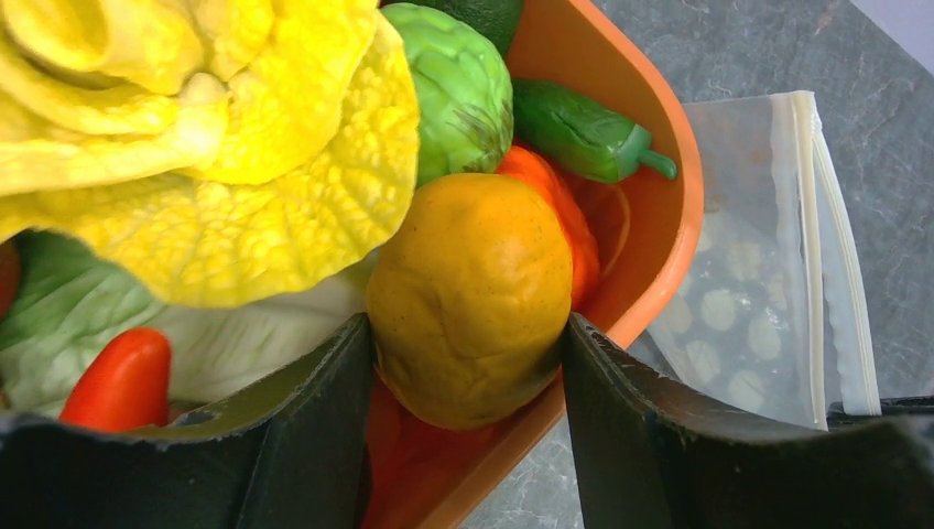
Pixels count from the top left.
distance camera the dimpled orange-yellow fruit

Around 11 cm.

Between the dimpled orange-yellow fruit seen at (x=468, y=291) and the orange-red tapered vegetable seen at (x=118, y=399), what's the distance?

Approximately 7 cm.

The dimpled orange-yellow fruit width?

About 5 cm, judging by the image.

